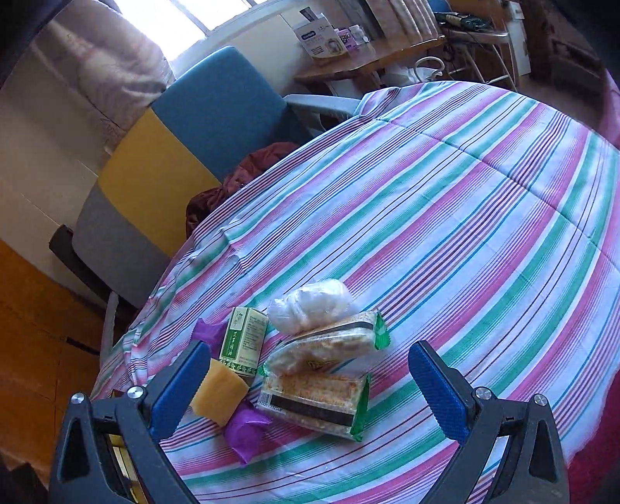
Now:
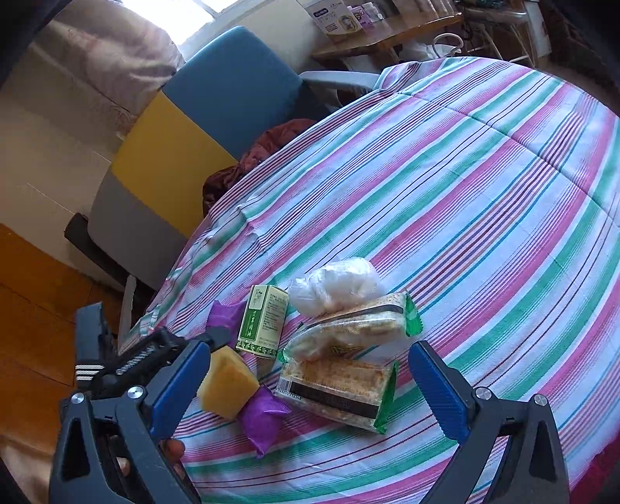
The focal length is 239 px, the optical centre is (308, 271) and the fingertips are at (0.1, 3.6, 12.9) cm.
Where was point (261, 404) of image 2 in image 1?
[244, 416]
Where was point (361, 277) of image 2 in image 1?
[335, 297]
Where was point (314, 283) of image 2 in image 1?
[291, 303]
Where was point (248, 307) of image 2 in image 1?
[230, 327]
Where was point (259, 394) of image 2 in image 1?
[242, 408]
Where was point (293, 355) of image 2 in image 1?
[273, 369]
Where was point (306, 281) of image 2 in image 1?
[284, 301]
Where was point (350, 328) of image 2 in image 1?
[324, 343]
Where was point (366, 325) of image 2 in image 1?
[339, 340]
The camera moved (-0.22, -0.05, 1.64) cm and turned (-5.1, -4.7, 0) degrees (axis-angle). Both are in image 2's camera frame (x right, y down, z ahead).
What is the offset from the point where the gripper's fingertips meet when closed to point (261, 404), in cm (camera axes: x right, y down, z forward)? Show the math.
Match in image 1: (244, 416)
Lens distortion: too large to triangulate
Depth by eye: about 17.6 cm
Right of the camera: about -4.0 cm
Down from the camera: about 11.3 cm
Offset = (right, down, depth) - fingertips = (-4.0, 11.3, 17.6) - (0.1, 3.6, 12.9) = (-4.1, 7.7, 4.7) cm
Would closing now pinch that exact spot? no
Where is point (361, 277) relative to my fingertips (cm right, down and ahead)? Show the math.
Match in image 1: (335, 297)
Lens distortion: small
Without the rotation = (335, 297) rotated by (5.1, 4.7, 0) degrees = (355, 276)
Parallax in x = 355 - 361 = -6 px, too small to triangulate
Depth by eye: about 18.3 cm
Right of the camera = (x - centre x) * depth / focal length = (361 - 308) * 18.3 / 239 = 4.1 cm
Down from the camera = (y - centre y) * depth / focal length = (277 - 271) * 18.3 / 239 = 0.5 cm
Offset = (right, down, depth) - fingertips = (4.1, 0.5, 18.3) - (0.1, 3.6, 12.9) = (4.0, -3.1, 5.4) cm
Would closing now pinch that exact spot? no
